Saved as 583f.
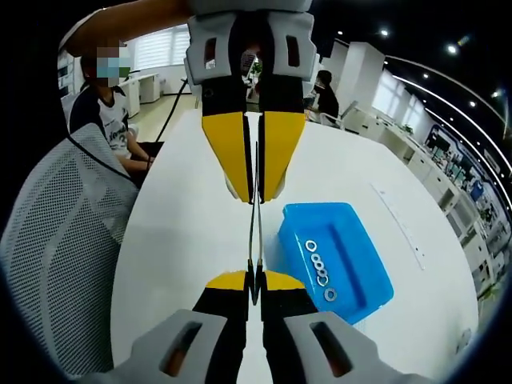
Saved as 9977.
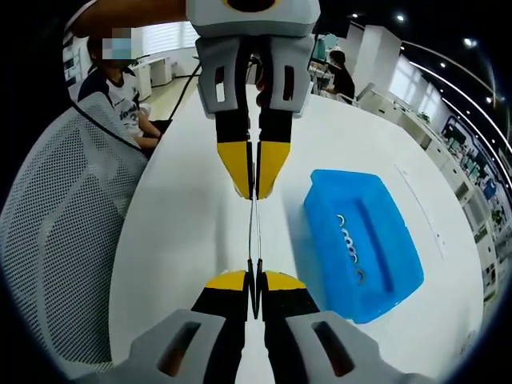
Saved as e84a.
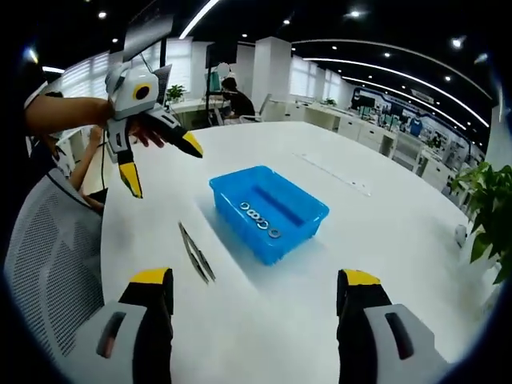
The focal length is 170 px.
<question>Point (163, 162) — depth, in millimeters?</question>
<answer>I'd say 437 mm.</answer>
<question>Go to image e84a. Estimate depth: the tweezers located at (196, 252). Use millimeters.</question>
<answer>217 mm or so.</answer>
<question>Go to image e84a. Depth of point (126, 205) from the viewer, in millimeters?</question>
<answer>Around 275 mm.</answer>
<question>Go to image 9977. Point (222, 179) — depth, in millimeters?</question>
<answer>Roughly 227 mm from the viewpoint.</answer>
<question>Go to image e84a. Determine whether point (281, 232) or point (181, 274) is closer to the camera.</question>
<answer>Looks like point (181, 274).</answer>
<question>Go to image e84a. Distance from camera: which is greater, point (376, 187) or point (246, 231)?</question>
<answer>It's point (376, 187).</answer>
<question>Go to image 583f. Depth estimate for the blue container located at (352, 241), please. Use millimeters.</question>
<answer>Roughly 225 mm.</answer>
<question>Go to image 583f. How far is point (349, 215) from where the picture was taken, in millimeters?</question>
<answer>Point (349, 215) sits about 235 mm away.</answer>
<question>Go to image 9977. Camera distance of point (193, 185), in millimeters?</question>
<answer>It's 214 mm away.</answer>
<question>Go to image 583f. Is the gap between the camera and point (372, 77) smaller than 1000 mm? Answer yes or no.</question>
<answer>No</answer>
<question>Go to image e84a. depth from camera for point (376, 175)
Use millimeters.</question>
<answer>Depth: 496 mm.</answer>
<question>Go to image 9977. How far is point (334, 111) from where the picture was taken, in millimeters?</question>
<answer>I'd estimate 508 mm.</answer>
